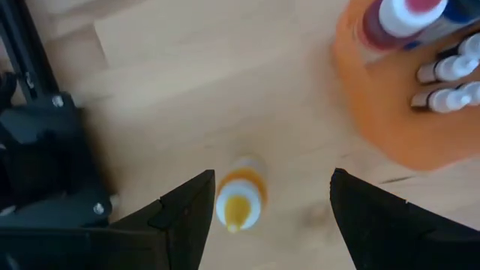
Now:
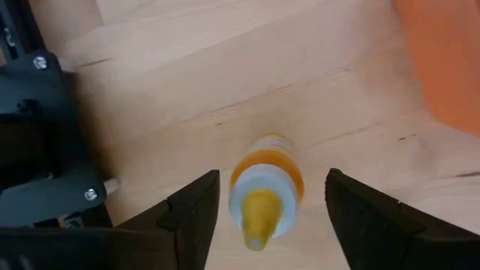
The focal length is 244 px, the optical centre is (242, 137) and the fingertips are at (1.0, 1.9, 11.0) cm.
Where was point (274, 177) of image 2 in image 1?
[245, 188]
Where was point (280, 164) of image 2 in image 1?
[251, 179]
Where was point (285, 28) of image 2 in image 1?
[256, 73]
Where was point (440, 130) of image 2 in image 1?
[369, 149]
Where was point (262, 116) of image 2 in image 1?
[241, 140]
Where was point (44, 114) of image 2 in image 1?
[59, 143]
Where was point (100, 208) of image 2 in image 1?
[104, 221]
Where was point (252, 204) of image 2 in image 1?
[231, 207]
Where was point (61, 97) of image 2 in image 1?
[77, 130]
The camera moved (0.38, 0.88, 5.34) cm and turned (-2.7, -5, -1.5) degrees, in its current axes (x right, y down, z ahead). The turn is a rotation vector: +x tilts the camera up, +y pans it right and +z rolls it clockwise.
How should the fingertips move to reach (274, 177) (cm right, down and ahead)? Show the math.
Same point in image 1: (245, 188)
Lens distortion: small
Corrected for the turn = (245, 188) rotated by (2.7, 5, 1.5) degrees = (265, 177)
Shift in x = 265 - 274 = -9 px, too small to triangulate
Depth ≈ 9.7 cm
Right of the camera = (x - centre x) × depth / focal length = (274 - 242) × 9.7 / 244 = 1.3 cm
Down from the camera = (y - centre y) × depth / focal length = (177 - 137) × 9.7 / 244 = 1.6 cm
Offset = (right, down, depth) - fingertips = (1.3, 1.6, 9.7) - (1.0, 1.9, 11.0) = (0.3, -0.3, -1.3) cm
If I closed now, would that point be between the fingertips? yes
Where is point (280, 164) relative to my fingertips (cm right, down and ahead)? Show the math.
Same point in image 1: (251, 179)
Lens distortion: small
Corrected for the turn = (251, 179) rotated by (2.7, 5, 1.5) degrees = (271, 168)
Shift in x = 271 - 280 = -9 px, too small to triangulate
Depth ≈ 11.0 cm
Right of the camera = (x - centre x) × depth / focal length = (280 - 242) × 11.0 / 244 = 1.7 cm
Down from the camera = (y - centre y) × depth / focal length = (164 - 137) × 11.0 / 244 = 1.2 cm
Offset = (right, down, depth) - fingertips = (1.7, 1.2, 11.0) - (1.0, 1.9, 11.0) = (0.7, -0.7, 0.0) cm
If I closed now, would that point be between the fingertips? yes
